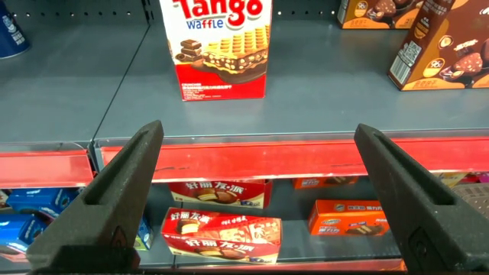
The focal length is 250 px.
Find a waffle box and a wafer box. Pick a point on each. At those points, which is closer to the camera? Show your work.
Waffle box: at (231, 237), depth: about 46.6 cm
Wafer box: at (340, 218), depth: about 52.4 cm
Depths: 46.6 < 52.4
Closer: waffle box
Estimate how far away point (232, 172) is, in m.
0.246
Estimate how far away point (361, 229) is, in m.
0.551
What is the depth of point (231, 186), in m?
0.559
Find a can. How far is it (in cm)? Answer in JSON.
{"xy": [14, 43], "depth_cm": 33.1}
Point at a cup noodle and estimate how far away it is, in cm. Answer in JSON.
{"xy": [442, 58], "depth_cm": 26.9}
